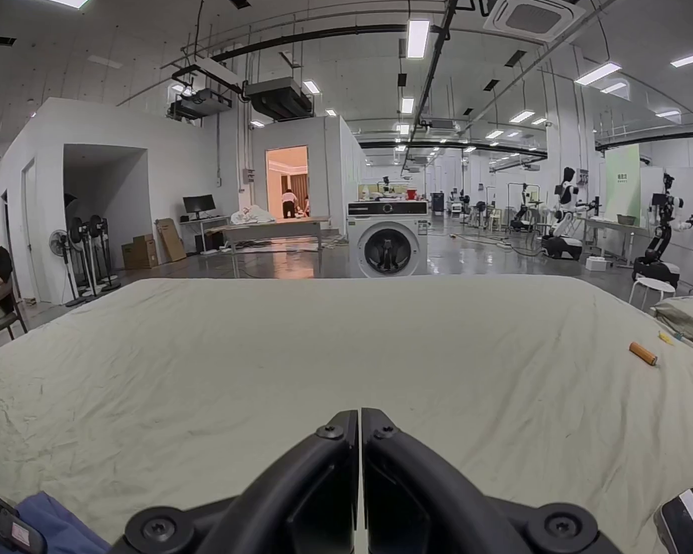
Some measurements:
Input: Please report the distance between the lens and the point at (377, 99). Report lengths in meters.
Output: 6.83 meters
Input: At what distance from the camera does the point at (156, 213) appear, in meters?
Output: 4.69 meters
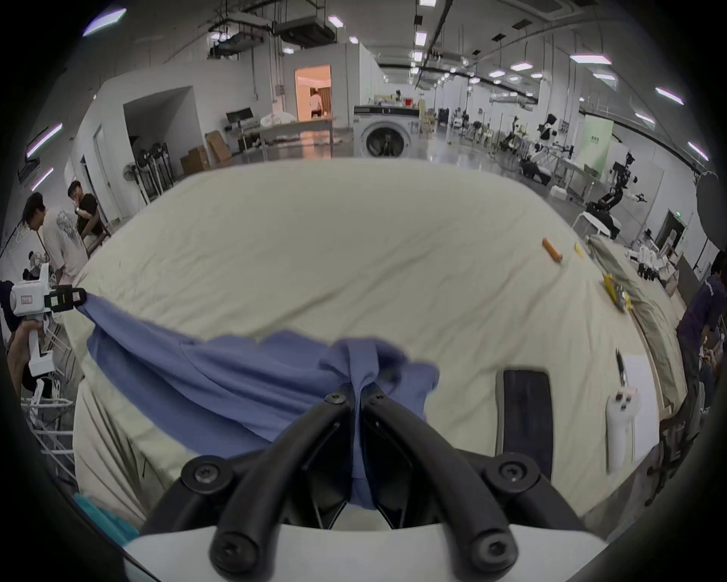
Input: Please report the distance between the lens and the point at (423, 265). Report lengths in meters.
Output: 0.34 meters
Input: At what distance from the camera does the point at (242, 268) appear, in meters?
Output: 0.35 meters
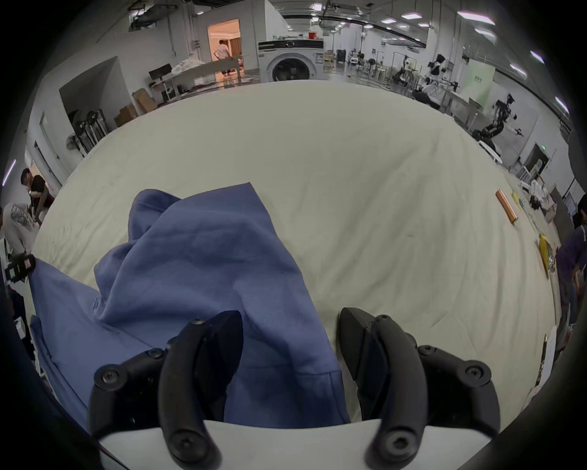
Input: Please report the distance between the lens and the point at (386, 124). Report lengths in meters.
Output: 0.25 meters
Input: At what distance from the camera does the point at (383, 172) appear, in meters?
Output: 0.17 meters
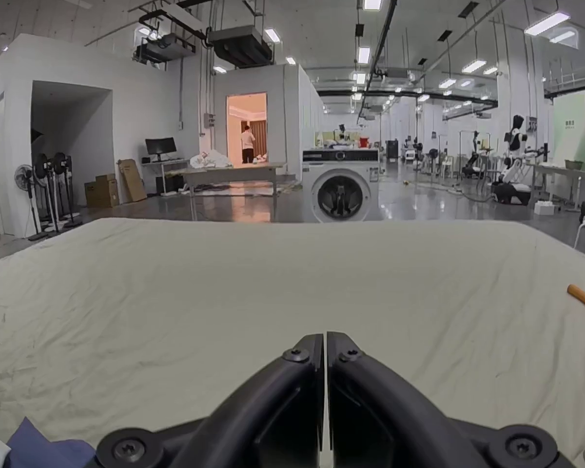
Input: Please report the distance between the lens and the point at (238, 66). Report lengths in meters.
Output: 6.00 meters
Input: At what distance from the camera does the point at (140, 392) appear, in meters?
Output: 0.30 meters
